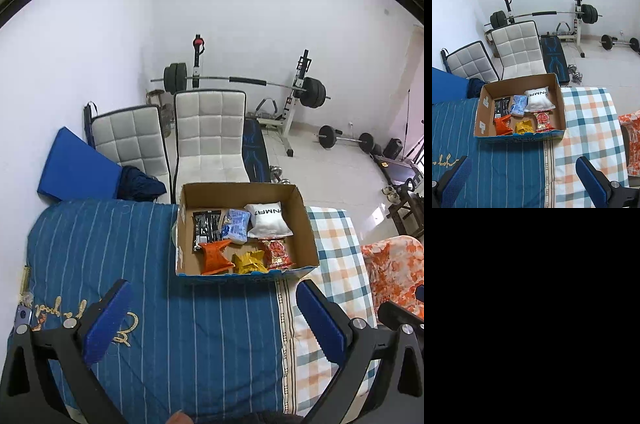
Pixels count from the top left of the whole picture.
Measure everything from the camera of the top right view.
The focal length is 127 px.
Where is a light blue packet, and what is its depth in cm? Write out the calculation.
Pixel: (518, 104)
Edge pixels: (516, 116), (521, 95)
Span in the image = sqrt((521 - 516)^2 + (116 - 95)^2) = 22 px
Actual span: about 9.7 cm
Distance = focal length * actual span / span in the image = 127 * 9.7 / 22 = 56.0 cm
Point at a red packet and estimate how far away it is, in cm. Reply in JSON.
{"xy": [542, 121], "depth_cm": 49.7}
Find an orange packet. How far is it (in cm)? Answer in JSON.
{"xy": [502, 125], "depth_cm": 51.6}
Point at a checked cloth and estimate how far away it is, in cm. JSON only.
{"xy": [585, 135], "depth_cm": 46.9}
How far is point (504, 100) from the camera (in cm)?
60.5
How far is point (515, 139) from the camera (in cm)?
46.5
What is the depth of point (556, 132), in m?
0.409
